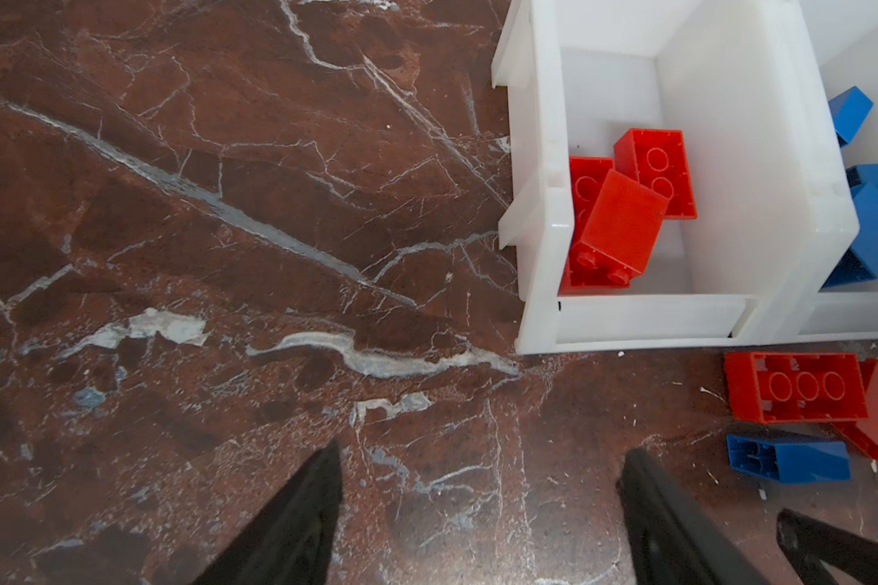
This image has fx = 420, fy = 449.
[request] Horizontally, relative to the white plastic end bin at x=650, y=26, is the blue lego at x=786, y=458 left or right in the picture?
[reply] Right
[request] To bring the white plastic end bin at x=650, y=26 to the red lego at x=786, y=388, is the motion to the right or to the left in the image?
[reply] Right
[request] Ignoring left and right, is the red lego at x=786, y=388 up or down from the white plastic end bin at x=650, y=26 in the picture?
[reply] Down
[request] Considering only the vertical axis of the image, is the white plastic end bin at x=650, y=26 down or up from the blue lego at x=786, y=458?
[reply] Up
